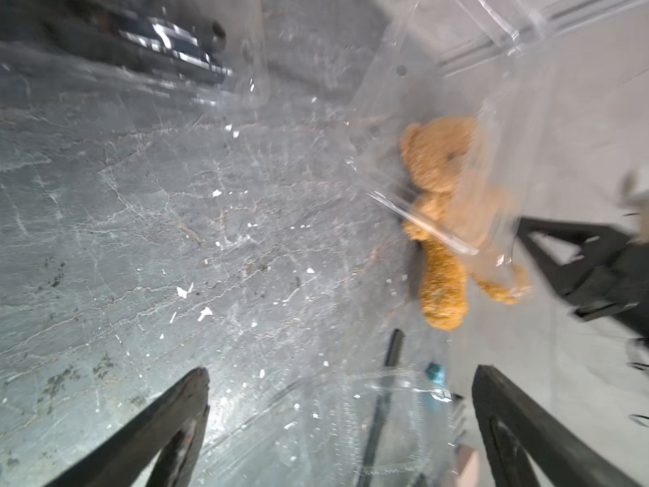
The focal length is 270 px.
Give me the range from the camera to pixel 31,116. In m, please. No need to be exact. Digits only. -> 0.16
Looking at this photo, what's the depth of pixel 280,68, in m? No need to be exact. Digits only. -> 0.27
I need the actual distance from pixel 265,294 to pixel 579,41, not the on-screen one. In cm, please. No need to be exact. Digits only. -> 63
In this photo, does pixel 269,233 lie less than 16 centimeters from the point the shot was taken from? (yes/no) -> No.
